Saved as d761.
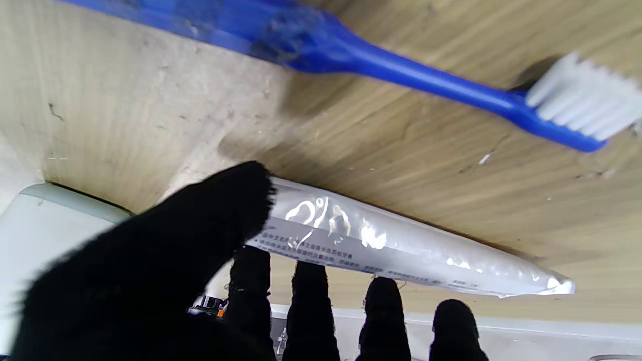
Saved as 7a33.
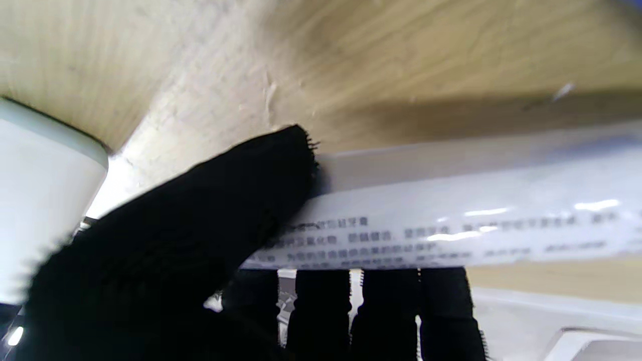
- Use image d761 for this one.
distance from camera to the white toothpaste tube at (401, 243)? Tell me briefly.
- Maybe 14.0 cm.
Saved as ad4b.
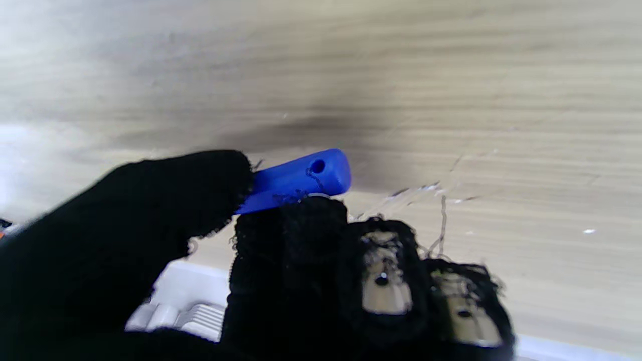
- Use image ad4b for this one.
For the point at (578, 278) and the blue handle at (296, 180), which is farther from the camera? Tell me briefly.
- I think the point at (578, 278).
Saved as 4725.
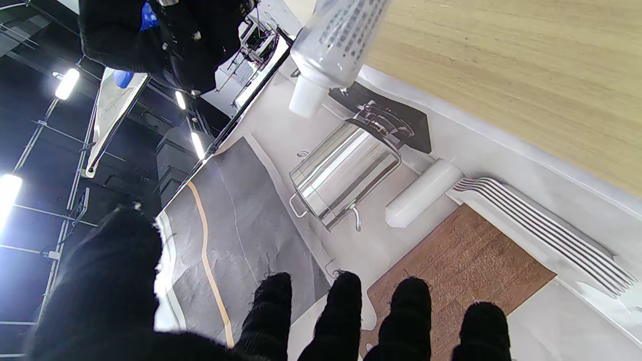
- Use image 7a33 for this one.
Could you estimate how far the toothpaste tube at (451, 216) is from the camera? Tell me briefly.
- Roughly 8.1 cm.
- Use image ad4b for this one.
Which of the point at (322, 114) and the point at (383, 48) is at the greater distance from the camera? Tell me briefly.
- I'd go with the point at (322, 114).
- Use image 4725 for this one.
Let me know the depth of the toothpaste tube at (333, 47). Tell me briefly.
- Approximately 11.8 cm.
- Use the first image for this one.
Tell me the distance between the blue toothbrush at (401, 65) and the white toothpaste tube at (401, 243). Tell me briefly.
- I get 9.6 cm.
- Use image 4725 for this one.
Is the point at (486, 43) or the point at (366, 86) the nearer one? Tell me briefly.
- Closer: the point at (486, 43)
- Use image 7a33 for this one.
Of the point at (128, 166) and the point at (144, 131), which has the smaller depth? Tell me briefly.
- The point at (144, 131), by the look of it.
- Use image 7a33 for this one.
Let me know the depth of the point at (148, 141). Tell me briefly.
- Close to 18.5 cm.
